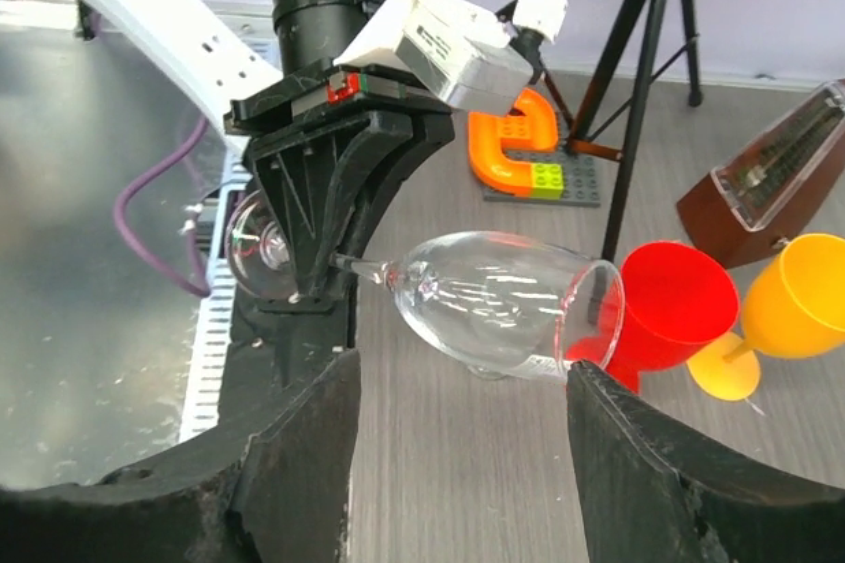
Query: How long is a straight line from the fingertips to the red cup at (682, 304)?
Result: about 35.2 cm
